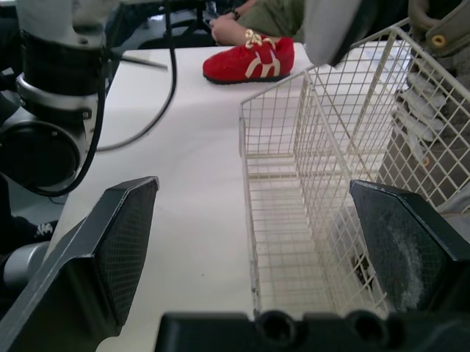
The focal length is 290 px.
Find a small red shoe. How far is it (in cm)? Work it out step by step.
Position in the image: (263, 60)
Endpoints: (209, 58), (294, 53)
Apparent size = √((294 - 209)² + (58 - 53)²) = 85 px
Actual size ≈ 15.2 cm
Distance from the camera = focal length · actual size / apparent size = 290 · 15.2 / 85 = 51.9 cm
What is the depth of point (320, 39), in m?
0.204
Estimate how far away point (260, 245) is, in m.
0.285
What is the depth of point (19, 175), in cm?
23.6
